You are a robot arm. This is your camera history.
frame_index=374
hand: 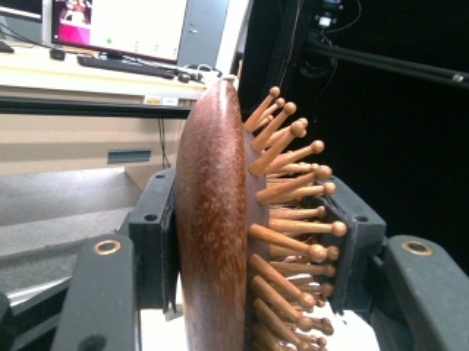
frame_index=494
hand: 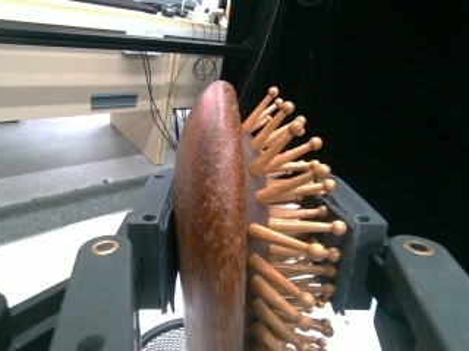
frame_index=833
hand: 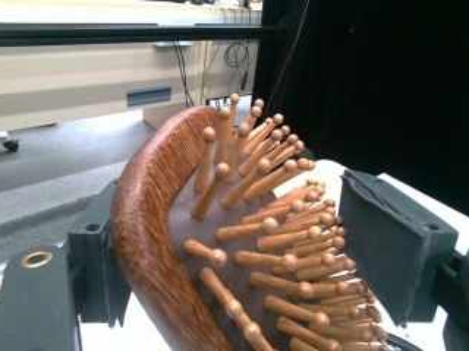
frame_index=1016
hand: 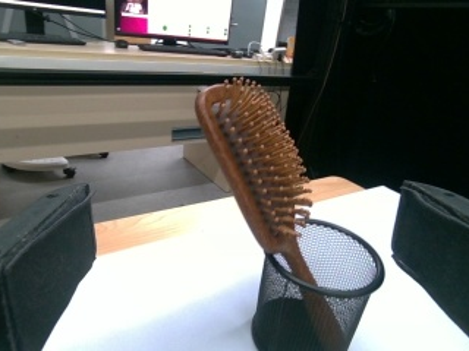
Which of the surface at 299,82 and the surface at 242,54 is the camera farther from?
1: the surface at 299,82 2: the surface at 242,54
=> 2
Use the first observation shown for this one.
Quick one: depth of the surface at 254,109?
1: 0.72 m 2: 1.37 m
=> 2
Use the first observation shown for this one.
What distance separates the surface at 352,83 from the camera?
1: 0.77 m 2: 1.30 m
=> 2
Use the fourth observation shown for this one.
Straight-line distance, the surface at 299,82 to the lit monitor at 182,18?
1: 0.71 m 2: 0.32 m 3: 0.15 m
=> 1
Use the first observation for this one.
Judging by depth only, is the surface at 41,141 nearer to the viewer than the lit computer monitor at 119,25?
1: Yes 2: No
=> 1
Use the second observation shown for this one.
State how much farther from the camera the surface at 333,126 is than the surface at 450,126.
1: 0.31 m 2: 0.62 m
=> 1
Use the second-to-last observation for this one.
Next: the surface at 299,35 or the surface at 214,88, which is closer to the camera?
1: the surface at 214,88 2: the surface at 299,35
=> 2
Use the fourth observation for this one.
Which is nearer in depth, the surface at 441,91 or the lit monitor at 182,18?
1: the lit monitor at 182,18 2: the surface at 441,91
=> 2
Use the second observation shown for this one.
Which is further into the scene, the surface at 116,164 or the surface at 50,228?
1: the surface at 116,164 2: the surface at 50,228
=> 1
